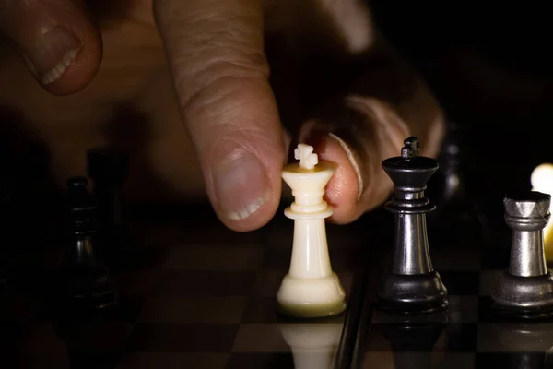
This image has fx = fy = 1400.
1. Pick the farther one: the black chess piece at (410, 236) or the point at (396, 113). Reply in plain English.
The point at (396, 113).
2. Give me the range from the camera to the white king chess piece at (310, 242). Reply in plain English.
310 mm.
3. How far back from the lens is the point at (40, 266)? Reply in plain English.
Roughly 347 mm from the viewpoint.
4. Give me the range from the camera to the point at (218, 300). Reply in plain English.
Roughly 317 mm from the viewpoint.
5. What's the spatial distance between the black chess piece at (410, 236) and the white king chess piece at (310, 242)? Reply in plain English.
About 22 mm apart.
